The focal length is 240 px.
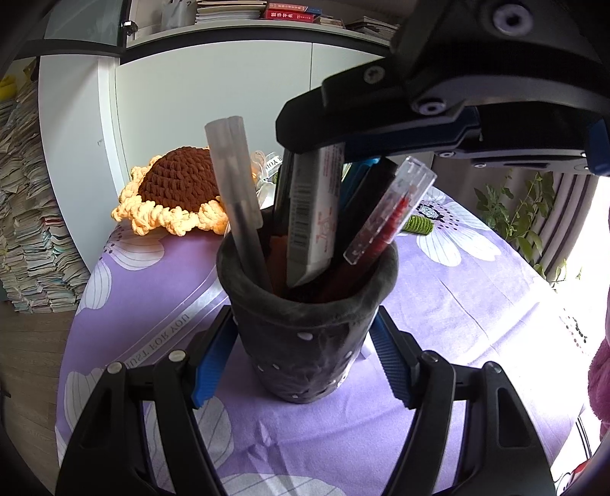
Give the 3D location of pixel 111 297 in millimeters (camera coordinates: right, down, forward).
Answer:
(-192, 47, 167)

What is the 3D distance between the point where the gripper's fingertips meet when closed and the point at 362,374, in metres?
0.062

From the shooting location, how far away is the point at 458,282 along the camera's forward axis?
211mm

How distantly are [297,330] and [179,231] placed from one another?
0.591 ft

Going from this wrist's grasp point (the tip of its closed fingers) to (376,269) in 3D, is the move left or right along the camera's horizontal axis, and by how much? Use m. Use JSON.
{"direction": "right", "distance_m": 0.027}

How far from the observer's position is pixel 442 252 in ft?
0.831

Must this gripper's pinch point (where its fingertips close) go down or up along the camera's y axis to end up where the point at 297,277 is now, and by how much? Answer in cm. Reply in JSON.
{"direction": "up", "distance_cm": 2.5}

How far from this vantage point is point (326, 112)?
0.054 meters

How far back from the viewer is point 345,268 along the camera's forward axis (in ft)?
0.291

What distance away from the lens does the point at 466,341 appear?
15.3cm

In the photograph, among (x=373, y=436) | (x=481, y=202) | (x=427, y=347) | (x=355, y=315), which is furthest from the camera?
(x=481, y=202)

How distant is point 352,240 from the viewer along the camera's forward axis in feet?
0.279

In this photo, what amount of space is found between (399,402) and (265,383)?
0.087 meters

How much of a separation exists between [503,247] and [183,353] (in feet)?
1.341

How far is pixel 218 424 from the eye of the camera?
0.338ft

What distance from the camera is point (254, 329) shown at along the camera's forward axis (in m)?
0.081

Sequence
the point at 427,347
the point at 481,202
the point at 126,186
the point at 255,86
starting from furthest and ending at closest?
the point at 481,202, the point at 255,86, the point at 126,186, the point at 427,347

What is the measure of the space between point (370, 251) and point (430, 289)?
6.32 inches

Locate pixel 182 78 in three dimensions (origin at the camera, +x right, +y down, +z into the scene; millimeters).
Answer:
(-296, -411, 389)

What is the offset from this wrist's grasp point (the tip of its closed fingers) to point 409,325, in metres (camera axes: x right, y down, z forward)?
(0.085, 0.027, 0.040)

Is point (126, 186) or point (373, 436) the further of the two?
point (126, 186)

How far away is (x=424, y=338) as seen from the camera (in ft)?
0.525

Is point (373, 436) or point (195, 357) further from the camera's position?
point (373, 436)

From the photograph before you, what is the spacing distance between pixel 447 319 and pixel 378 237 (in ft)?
0.499

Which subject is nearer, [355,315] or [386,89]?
[386,89]

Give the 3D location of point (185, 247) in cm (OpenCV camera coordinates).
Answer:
(-13.4, -0.2, 23.5)

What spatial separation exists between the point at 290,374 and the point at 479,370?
0.081m
